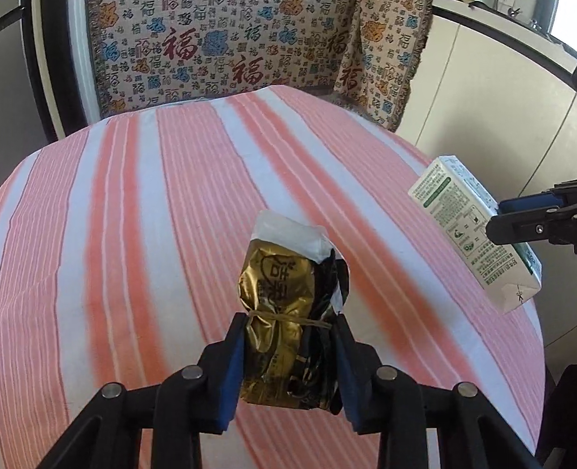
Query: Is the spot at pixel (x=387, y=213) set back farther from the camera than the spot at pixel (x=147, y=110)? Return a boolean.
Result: False
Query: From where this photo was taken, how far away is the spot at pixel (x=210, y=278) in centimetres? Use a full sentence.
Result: In this image, the depth of the spot at pixel (x=210, y=278) is roughly 19.0 cm.
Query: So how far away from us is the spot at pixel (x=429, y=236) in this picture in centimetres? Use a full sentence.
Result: From the lens, the spot at pixel (x=429, y=236) is about 24.5 cm away.
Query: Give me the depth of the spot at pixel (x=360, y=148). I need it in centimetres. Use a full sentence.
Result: The spot at pixel (x=360, y=148) sits 32.9 cm from the camera.
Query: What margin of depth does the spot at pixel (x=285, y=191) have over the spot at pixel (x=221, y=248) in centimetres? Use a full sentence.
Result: Along the optical axis, the spot at pixel (x=285, y=191) is offset behind the spot at pixel (x=221, y=248) by 5.4 cm.
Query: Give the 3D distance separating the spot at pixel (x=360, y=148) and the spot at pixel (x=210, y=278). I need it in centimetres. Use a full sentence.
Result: Measured point to point, the spot at pixel (x=360, y=148) and the spot at pixel (x=210, y=278) are 24.5 cm apart.
